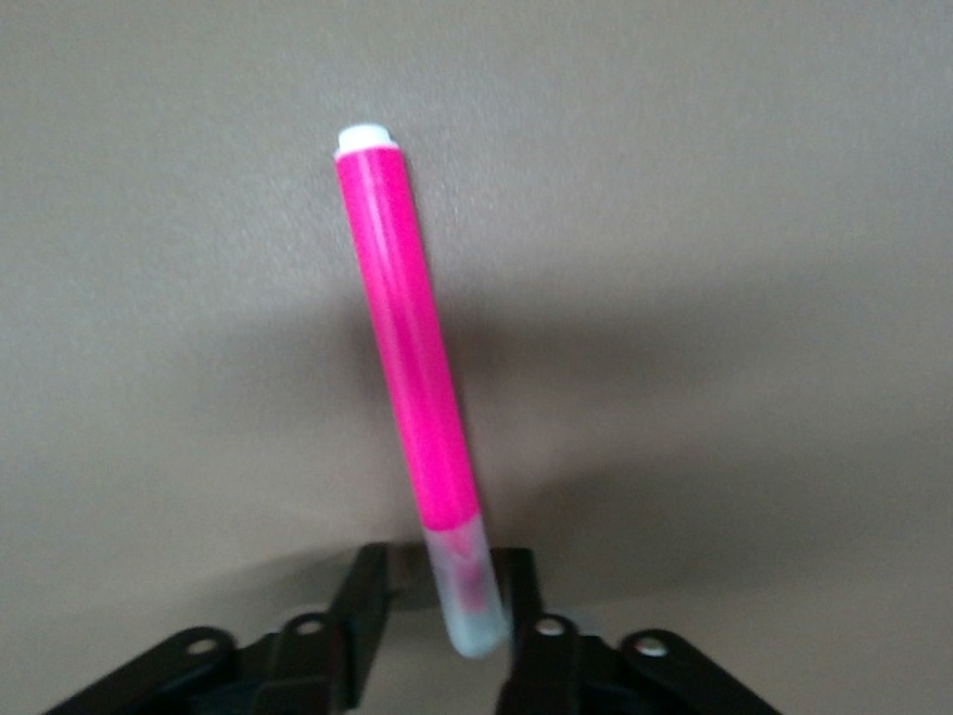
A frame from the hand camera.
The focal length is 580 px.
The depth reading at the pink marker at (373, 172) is 12.1 centimeters.
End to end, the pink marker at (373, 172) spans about 12.7 centimeters.
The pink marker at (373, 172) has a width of 1.4 centimeters.
